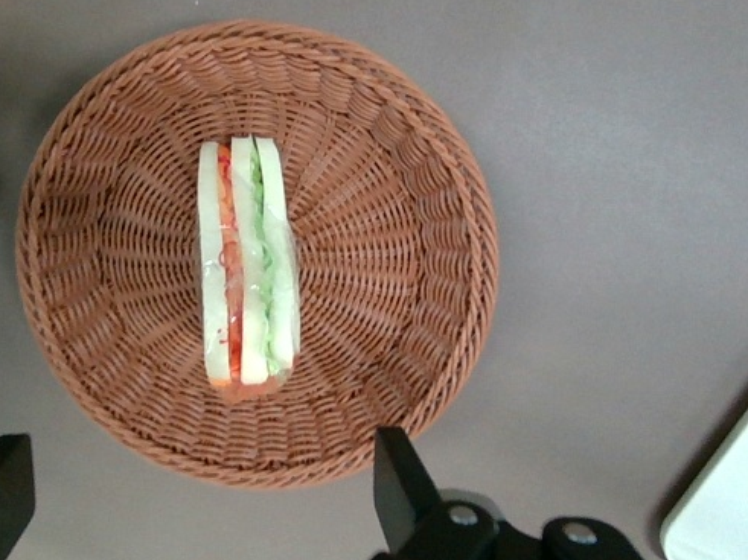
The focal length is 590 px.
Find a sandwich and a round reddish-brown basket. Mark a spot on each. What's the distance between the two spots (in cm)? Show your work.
Sandwich: at (244, 270), depth ≈ 31.6 cm
Round reddish-brown basket: at (89, 320), depth ≈ 40.2 cm
Offset across the image ≈ 11.9 cm
Depth offset = 40.2 − 31.6 = 8.6 cm
Total distance = √(offset across the image² + depth offset²) = √(11.9² + 8.6²) = 14.7 cm
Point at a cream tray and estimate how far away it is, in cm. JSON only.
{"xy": [730, 524], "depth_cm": 42.6}
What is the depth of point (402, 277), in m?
0.39
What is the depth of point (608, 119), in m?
0.37
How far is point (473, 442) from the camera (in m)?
0.43
